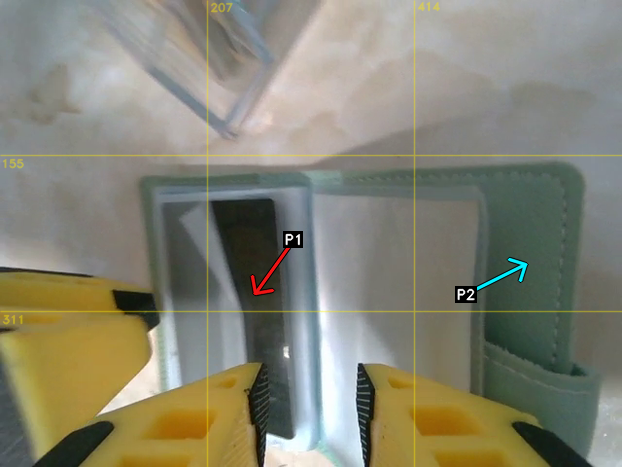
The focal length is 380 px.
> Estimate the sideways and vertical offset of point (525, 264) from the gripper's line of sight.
Right: 4.5 cm and up: 3.2 cm
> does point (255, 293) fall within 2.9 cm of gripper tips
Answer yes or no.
No
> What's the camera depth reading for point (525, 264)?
8.1 cm
